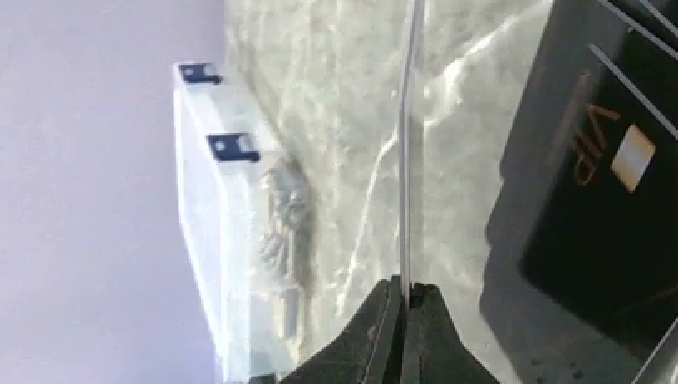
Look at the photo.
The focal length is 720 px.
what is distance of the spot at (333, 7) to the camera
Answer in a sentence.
The estimated depth of the spot at (333, 7) from the camera is 32.8 centimeters.
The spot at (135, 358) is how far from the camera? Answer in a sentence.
The spot at (135, 358) has a depth from the camera of 75.4 centimeters.
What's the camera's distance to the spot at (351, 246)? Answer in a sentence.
The estimated depth of the spot at (351, 246) from the camera is 32.9 centimeters.
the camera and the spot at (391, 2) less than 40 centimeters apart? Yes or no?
Yes
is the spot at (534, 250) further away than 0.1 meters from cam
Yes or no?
Yes
